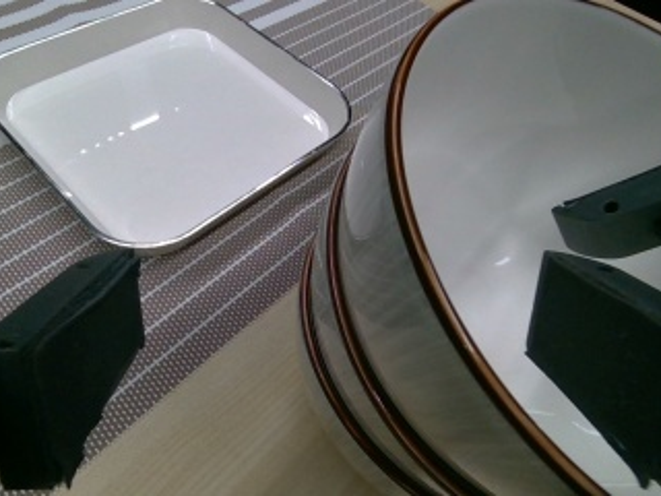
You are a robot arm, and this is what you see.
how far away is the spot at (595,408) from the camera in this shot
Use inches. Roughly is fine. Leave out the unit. 3
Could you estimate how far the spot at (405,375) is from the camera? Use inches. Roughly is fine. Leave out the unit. 3
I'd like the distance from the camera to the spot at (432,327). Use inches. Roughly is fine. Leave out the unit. 3
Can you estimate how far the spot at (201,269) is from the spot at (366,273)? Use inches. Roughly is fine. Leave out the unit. 5
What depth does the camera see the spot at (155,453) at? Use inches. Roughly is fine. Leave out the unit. 6
